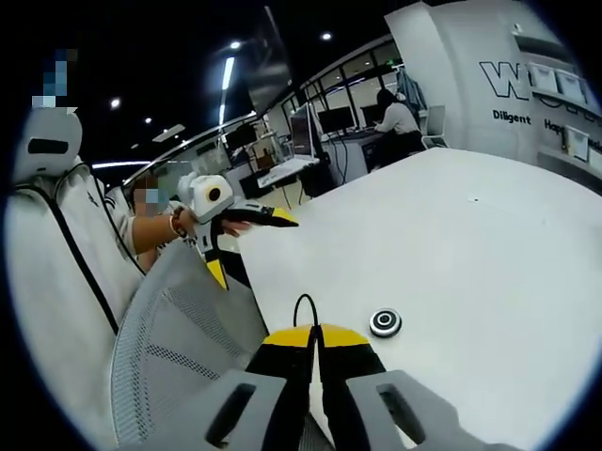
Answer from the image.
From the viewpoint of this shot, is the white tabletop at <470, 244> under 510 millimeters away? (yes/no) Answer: Yes
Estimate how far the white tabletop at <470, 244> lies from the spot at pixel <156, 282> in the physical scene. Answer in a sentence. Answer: The vector from the spot at pixel <156, 282> to the white tabletop at <470, 244> has a length of 540 millimeters.
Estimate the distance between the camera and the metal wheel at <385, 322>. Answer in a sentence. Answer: In camera coordinates, the metal wheel at <385, 322> has a depth of 230 millimeters.
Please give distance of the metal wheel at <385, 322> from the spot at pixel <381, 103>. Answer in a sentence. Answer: The real-world distance between the metal wheel at <385, 322> and the spot at pixel <381, 103> is approximately 2436 millimeters.
